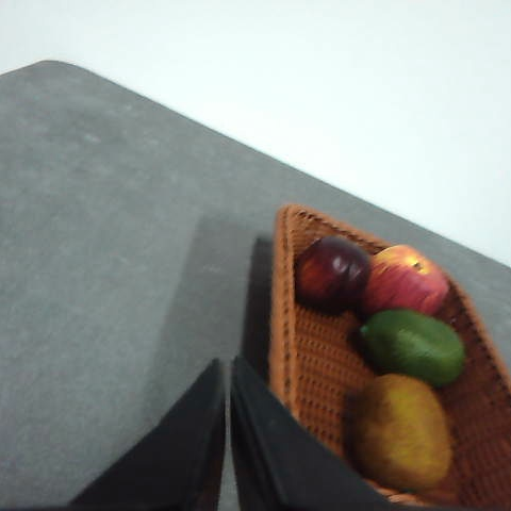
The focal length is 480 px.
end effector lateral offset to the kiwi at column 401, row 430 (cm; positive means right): 9.7
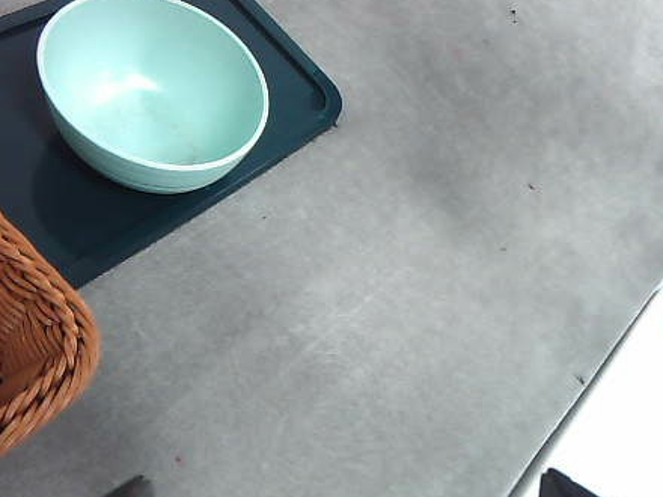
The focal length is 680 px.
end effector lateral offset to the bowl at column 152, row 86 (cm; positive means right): -12.2
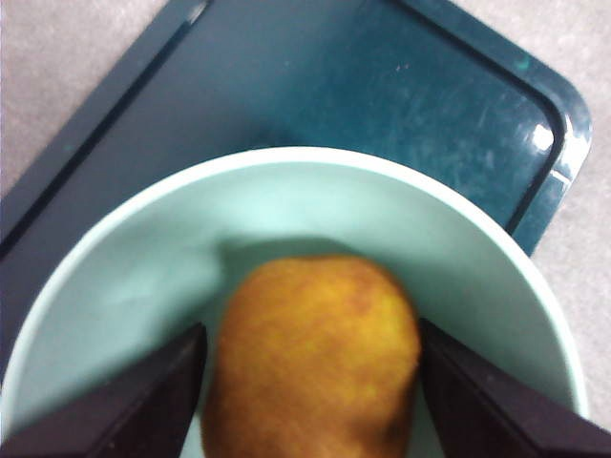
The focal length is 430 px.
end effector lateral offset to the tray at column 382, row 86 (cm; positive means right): 2.6
